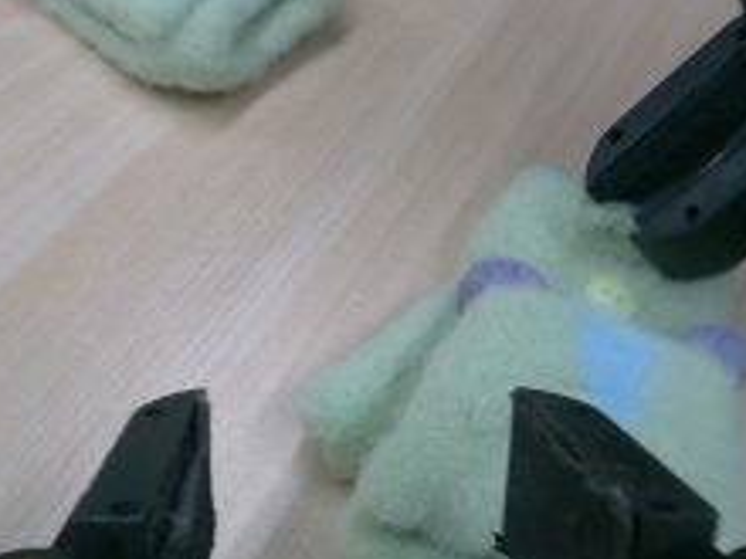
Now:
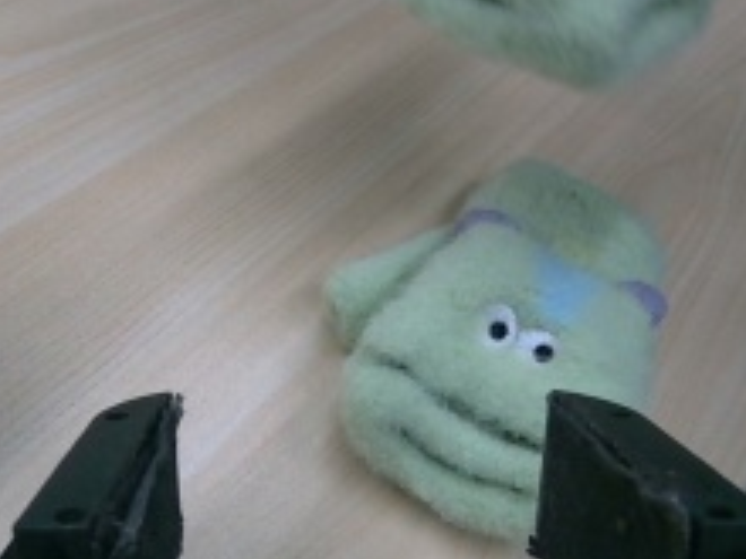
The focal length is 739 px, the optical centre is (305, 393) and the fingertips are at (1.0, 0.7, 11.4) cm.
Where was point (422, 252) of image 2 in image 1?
[420, 338]
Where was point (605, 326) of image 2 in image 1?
[676, 412]
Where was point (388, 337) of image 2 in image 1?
[389, 498]
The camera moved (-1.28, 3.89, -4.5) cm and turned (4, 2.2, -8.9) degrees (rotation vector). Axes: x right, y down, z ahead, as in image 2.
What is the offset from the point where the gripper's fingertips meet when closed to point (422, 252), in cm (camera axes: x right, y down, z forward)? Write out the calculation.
Same point in image 1: (420, 338)
Lens distortion: small
With the camera's turn undone = (420, 338) rotated by (-4, -2.2, 8.9) degrees = (394, 406)
Parallax in y = 406 - 252 = 154 px
Pixels from centre = 406 - 393 = 13 px
Depth = (focal length × move down - pixels from centre × move ahead) / parallax = (739 × 3.89 - 13 × (-4.5)) / 154 = (2874.71 - (-58.5)) / 154 = 2933.21 / 154 = 19.0 cm
Right of the camera = (x - centre x) × depth / focal length = (422 - 305) × 19.0 / 739 = 3.0 cm
Down from the camera = (y - centre y) × depth / focal length = (252 - 393) × 19.0 / 739 = -3.6 cm
From the fingertips = (right, down, depth) - fingertips = (3.0, -3.6, 19.0) - (1.0, 0.7, 11.4) = (2.0, -4.3, 7.6) cm
Between the fingers? no
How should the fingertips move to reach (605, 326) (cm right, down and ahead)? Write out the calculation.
Same point in image 1: (676, 412)
Lens distortion: small
With the camera's turn undone = (676, 412) rotated by (-4, -2.2, 8.9) degrees = (632, 517)
Parallax in y = 517 - 326 = 191 px
Pixels from centre = 517 - 393 = 124 px
Depth = (focal length × move down - pixels from centre × move ahead) / parallax = (739 × 3.89 - 124 × (-4.5)) / 191 = (2874.71 - (-558)) / 191 = 3432.71 / 191 = 18.0 cm
Right of the camera = (x - centre x) × depth / focal length = (605 - 305) × 18.0 / 739 = 7.3 cm
Down from the camera = (y - centre y) × depth / focal length = (326 - 393) × 18.0 / 739 = -1.6 cm
From the fingertips = (right, down, depth) - fingertips = (7.3, -1.6, 18.0) - (1.0, 0.7, 11.4) = (6.3, -2.3, 6.6) cm
Between the fingers? no
